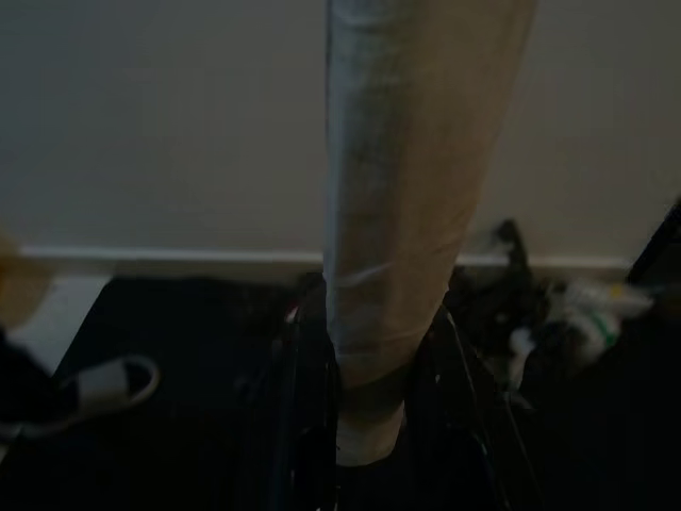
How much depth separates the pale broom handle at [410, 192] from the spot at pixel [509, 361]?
460 millimetres
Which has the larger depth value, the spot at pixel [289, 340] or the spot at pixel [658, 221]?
the spot at pixel [658, 221]
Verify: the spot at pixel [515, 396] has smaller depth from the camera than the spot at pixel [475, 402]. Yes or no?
no
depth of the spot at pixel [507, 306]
544 millimetres
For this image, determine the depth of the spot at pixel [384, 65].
52 millimetres
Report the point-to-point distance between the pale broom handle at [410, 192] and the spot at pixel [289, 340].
33 millimetres
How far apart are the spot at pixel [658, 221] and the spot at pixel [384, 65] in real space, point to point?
592 millimetres
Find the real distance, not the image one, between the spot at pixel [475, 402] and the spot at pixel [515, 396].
482 millimetres
